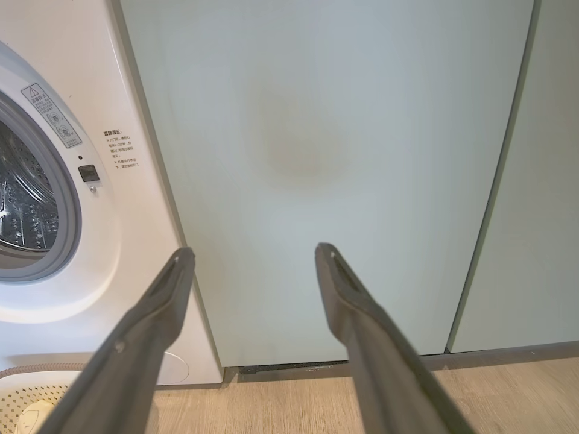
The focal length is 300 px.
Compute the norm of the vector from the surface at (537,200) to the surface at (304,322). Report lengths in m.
0.377 m
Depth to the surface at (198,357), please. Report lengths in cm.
53.2 cm
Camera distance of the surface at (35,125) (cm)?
32.8 cm
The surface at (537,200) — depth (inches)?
16.8 in
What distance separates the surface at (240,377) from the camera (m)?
0.619 m
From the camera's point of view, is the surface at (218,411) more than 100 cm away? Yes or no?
No
